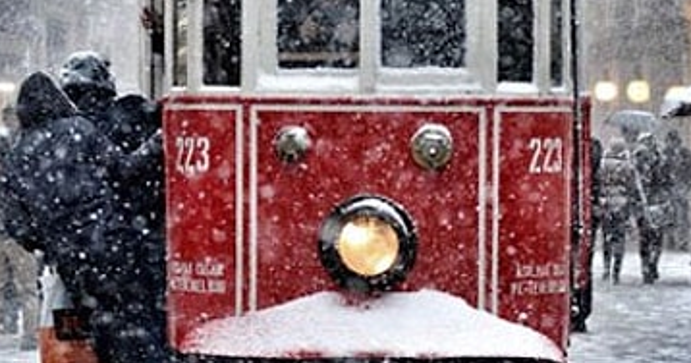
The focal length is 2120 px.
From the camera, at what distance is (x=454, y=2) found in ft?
31.2

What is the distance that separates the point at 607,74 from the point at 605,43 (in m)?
0.88

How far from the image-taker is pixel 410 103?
9.26 m

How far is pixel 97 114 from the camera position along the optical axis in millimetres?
10756

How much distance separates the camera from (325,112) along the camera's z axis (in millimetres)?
9263

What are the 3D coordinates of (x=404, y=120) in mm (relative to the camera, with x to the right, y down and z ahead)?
(258, -266, 9275)

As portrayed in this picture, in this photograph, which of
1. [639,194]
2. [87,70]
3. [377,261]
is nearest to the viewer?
[377,261]

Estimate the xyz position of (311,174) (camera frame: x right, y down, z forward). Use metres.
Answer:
(-0.15, -0.03, 9.26)

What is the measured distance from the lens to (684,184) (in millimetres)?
30599

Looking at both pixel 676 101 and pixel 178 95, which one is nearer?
pixel 178 95

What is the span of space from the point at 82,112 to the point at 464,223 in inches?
91.7

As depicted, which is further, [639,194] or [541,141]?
[639,194]

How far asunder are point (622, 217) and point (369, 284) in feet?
55.0

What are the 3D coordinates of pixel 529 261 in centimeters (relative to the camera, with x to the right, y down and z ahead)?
(82, 36, 944)

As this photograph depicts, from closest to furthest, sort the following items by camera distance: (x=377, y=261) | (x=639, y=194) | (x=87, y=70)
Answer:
(x=377, y=261)
(x=87, y=70)
(x=639, y=194)

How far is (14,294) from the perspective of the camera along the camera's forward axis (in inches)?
716

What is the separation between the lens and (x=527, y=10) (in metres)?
9.69

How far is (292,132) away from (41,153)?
58.2 inches

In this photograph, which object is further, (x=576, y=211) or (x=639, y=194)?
(x=639, y=194)

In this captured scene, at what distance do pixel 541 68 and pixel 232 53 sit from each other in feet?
4.63

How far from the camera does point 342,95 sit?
9281 mm

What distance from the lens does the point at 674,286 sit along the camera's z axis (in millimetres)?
25083

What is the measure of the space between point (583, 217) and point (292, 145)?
13.1ft
